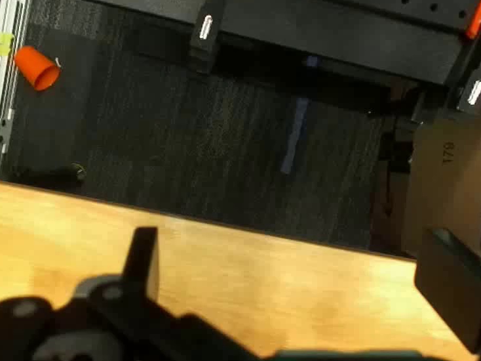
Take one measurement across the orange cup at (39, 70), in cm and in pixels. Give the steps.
Physical span ≈ 11.7 cm
Edge pixels: (18, 49), (53, 84)
Apparent span = √((53 - 18)² + (84 - 49)²) = 49 px
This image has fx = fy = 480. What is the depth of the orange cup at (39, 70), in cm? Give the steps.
Depth = focal length × physical span / apparent span = 480 × 11.7 / 49 = 114.6 cm
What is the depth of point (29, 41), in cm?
124.0
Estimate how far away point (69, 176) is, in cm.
127.8
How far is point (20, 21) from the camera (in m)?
1.183
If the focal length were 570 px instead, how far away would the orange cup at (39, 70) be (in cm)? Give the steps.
Depth = focal length × physical span / apparent span = 570 × 11.7 / 49 = 136.1 cm
